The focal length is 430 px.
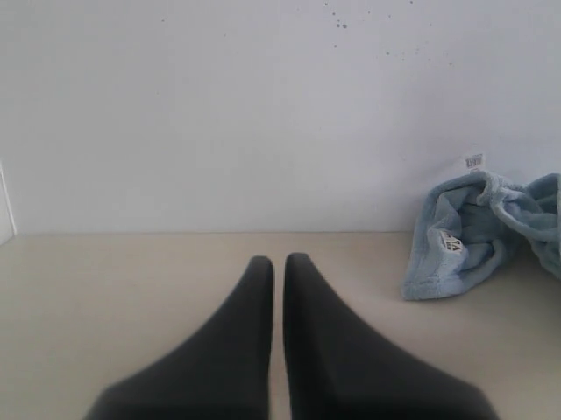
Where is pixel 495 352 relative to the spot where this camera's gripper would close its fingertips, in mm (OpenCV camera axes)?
(214, 129, 312)

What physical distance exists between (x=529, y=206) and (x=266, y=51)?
39.4 cm

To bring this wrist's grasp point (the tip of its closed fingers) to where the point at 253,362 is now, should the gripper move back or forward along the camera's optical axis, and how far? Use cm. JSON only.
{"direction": "back", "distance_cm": 5.5}

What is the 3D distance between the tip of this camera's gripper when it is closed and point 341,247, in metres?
0.548

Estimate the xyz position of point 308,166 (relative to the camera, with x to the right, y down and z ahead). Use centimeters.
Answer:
(4.6, -3.7, 67.0)

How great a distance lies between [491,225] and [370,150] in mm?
197

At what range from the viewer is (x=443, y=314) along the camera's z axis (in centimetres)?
49.3

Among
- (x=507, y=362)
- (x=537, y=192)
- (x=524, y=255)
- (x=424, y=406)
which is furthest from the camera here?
(x=524, y=255)

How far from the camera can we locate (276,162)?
0.669 m

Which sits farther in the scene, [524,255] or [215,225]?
[215,225]

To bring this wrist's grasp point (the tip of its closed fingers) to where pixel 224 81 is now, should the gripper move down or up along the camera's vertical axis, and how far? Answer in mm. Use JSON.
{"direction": "up", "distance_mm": 190}

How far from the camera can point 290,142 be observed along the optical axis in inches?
25.85

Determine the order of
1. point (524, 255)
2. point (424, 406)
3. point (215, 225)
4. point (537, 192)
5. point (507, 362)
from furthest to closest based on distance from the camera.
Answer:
point (215, 225) → point (524, 255) → point (537, 192) → point (507, 362) → point (424, 406)

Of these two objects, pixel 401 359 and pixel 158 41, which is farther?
pixel 158 41

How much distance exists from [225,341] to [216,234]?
0.646 meters

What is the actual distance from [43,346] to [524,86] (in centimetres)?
68.8

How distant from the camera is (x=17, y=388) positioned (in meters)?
0.401

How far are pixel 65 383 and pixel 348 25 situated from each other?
0.535 meters

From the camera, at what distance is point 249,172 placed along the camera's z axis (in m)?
0.676

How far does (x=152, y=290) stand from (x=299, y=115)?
0.320 meters

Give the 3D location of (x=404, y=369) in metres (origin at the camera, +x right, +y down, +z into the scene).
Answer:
(0.018, 0.026, 0.063)

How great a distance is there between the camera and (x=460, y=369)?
1.348 ft

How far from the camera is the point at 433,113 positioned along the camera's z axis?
63.4 cm

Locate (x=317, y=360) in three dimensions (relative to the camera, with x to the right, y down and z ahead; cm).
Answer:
(0.6, 2.6, 6.6)

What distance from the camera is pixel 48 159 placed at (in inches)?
26.58

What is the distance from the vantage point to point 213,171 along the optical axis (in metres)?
0.676

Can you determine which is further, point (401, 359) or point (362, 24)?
point (362, 24)
